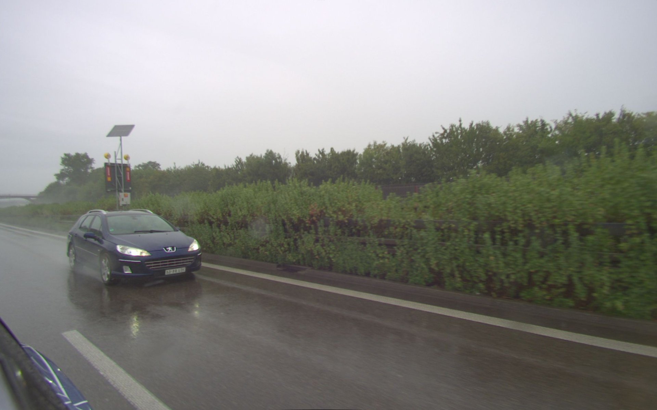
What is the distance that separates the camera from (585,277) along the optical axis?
463 centimetres

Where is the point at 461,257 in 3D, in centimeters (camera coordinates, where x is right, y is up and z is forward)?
(239, -91, 590)

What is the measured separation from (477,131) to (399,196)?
23861mm

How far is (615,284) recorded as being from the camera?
4420 mm

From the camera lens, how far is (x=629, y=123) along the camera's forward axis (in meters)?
23.4

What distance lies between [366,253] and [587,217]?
3.90 meters

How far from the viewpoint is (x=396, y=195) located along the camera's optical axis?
797 centimetres

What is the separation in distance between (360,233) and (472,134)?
78.8ft

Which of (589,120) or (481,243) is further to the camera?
(589,120)

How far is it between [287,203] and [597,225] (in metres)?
6.46

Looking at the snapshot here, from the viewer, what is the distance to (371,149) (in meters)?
36.8

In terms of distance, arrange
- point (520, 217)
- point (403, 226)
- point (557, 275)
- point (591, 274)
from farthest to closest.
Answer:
point (403, 226), point (520, 217), point (557, 275), point (591, 274)

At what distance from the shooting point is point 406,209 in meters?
7.17

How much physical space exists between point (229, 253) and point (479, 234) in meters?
6.80

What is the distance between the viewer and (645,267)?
4438 millimetres

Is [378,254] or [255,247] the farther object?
[255,247]

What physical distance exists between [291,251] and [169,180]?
6261 cm

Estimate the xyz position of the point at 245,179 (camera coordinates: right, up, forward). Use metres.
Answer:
(-10.89, 3.36, 47.94)

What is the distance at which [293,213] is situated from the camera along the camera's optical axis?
28.2 feet

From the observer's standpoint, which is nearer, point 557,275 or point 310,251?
point 557,275

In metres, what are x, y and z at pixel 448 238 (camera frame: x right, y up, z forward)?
(2.42, -0.66, 6.62)

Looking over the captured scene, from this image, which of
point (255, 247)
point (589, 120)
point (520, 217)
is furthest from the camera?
point (589, 120)

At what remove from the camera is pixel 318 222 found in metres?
8.50
